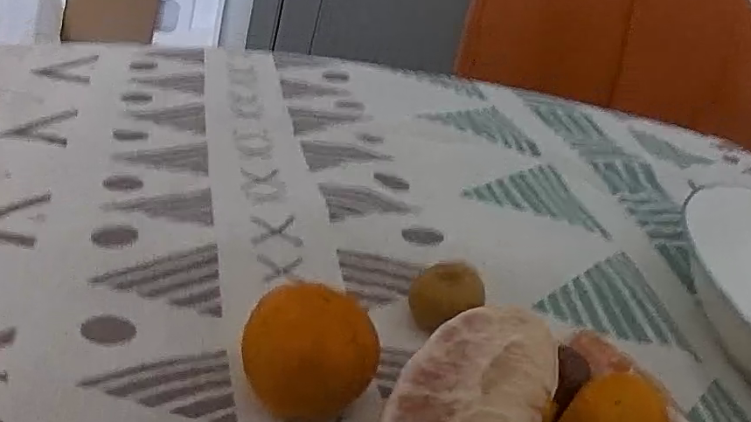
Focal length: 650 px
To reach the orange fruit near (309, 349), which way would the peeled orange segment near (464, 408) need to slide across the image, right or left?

Left

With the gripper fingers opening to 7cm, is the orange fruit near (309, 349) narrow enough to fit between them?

Yes

